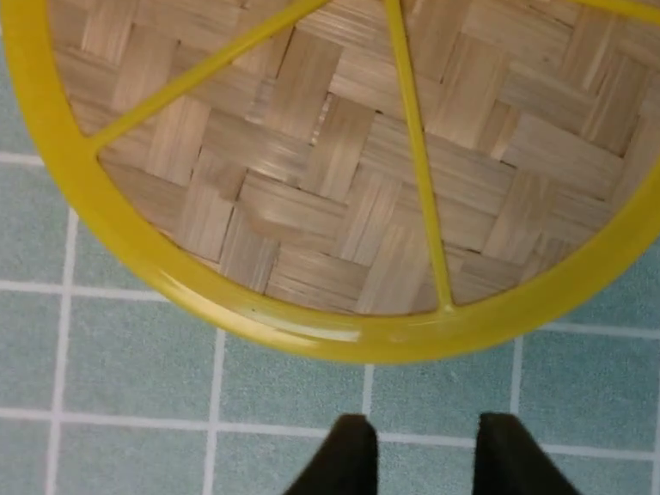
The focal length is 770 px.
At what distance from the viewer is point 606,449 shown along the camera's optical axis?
0.232m

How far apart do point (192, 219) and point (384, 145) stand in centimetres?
5.7

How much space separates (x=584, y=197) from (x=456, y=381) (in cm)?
6.8

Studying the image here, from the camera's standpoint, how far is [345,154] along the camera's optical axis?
8.38 inches

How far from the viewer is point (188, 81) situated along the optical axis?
8.50 inches

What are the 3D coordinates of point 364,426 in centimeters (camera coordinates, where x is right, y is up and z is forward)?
(0.5, -2.5, 10.9)

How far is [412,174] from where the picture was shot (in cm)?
21.3

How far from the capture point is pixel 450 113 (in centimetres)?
21.1

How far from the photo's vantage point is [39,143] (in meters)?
0.228

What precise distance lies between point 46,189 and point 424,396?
12.9 centimetres

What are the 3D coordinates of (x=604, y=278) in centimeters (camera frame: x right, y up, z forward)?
(7.9, -0.9, 21.7)

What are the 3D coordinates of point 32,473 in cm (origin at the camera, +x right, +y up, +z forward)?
(-8.8, -6.8, 24.0)

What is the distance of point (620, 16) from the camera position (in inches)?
8.42

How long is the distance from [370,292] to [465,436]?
5.7cm

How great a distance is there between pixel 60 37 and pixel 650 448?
0.211 m

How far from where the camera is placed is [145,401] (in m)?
0.239

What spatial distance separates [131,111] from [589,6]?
0.129 metres

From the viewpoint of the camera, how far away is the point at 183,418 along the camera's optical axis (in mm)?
238
